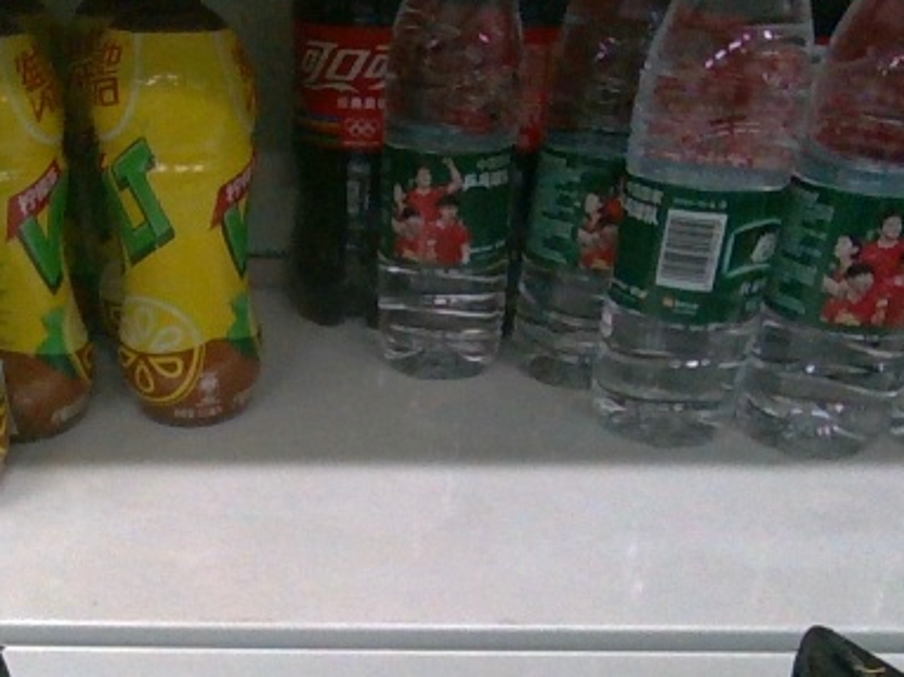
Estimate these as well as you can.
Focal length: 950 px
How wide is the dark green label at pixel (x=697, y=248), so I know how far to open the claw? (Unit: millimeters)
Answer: about 58 mm
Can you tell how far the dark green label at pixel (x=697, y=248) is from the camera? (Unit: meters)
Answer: about 0.375 m
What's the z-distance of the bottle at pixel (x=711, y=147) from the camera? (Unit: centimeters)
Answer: about 36.0 cm
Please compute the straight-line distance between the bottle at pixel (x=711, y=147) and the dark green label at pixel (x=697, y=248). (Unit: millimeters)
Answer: about 39 mm
